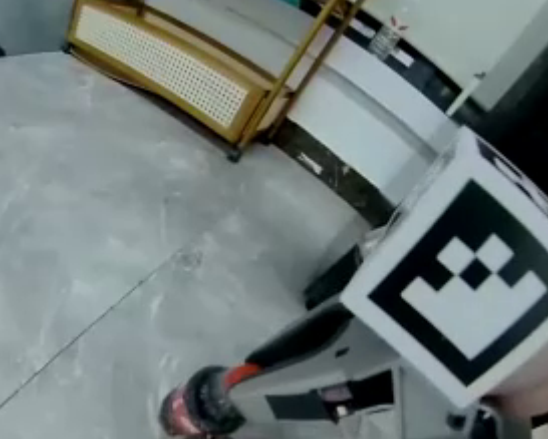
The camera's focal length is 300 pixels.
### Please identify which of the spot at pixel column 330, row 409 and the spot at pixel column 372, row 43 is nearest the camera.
spot at pixel column 330, row 409

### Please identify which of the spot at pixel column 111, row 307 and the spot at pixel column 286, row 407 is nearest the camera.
spot at pixel column 286, row 407

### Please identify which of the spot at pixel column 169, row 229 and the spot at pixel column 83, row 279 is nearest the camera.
spot at pixel column 83, row 279

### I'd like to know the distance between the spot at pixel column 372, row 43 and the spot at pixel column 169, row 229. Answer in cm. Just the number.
88.0

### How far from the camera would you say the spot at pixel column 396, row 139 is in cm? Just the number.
95.8

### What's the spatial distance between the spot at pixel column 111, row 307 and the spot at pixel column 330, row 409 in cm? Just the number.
30.7

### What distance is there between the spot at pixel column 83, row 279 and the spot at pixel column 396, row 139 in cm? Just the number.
93.8

